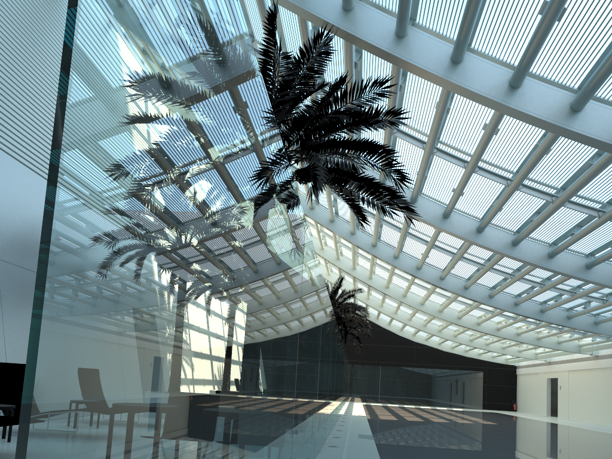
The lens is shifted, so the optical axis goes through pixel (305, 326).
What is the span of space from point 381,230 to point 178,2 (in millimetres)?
18172

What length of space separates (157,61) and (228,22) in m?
0.82

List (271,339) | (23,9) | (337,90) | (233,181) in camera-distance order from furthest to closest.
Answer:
(23,9) → (337,90) → (271,339) → (233,181)

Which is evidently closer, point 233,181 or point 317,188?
point 233,181

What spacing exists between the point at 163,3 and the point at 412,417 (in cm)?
2147

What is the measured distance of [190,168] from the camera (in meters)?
1.65

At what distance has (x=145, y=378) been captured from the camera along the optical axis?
1381 mm

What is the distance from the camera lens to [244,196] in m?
2.42

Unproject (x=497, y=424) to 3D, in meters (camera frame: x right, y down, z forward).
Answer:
(7.40, 3.79, 20.12)

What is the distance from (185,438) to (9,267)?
10.8m

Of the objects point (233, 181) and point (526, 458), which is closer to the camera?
point (233, 181)

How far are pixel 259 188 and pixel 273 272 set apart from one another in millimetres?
670

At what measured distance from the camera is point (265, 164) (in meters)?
2.86

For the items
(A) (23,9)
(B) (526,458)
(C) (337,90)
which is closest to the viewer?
(C) (337,90)

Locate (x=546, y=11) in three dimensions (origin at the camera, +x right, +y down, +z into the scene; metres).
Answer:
(2.91, -3.81, 6.31)

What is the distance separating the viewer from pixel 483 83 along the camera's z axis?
7.87 meters

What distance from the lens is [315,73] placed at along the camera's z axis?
7844mm

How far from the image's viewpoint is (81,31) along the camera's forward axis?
1002 millimetres

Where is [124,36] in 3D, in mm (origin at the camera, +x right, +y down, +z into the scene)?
(-409, -652, 1172)

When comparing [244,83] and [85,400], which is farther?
[244,83]

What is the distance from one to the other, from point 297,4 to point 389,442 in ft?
27.2

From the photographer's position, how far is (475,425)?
18.9 m

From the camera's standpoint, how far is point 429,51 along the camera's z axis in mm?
8012
